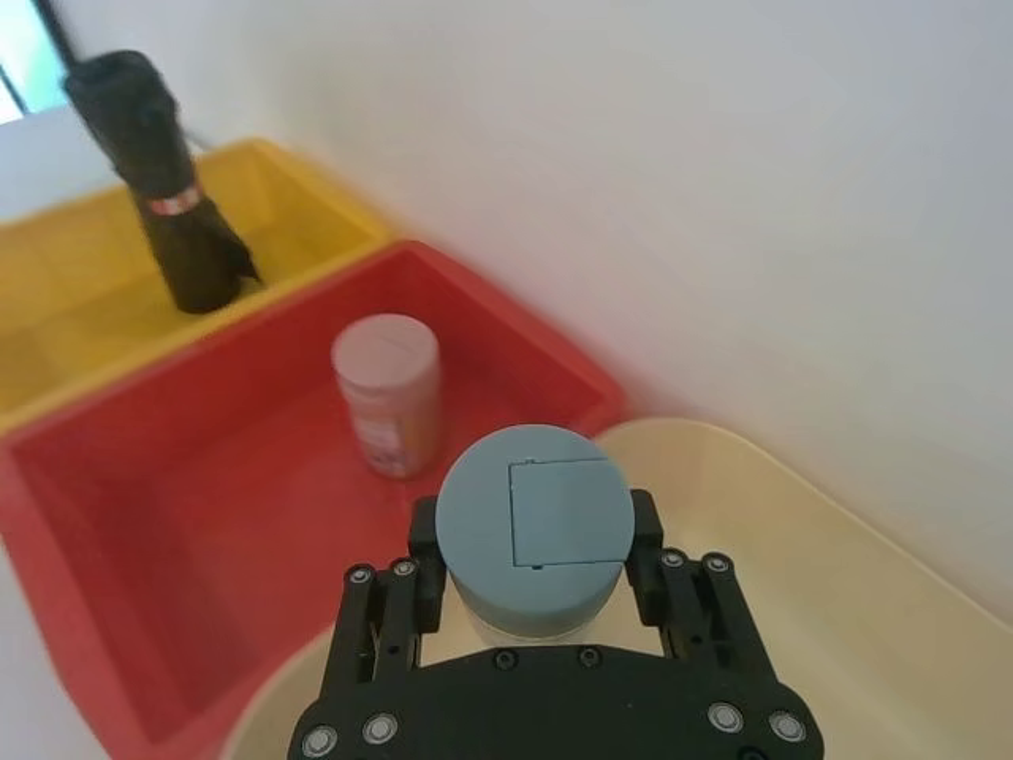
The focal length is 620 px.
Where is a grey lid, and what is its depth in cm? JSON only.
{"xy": [535, 505], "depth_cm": 15.2}
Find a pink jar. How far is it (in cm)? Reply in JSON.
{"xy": [385, 357], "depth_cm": 28.0}
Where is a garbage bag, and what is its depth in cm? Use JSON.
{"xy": [117, 91], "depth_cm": 30.8}
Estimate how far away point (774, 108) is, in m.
0.20
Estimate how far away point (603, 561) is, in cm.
14.7
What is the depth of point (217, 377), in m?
0.33
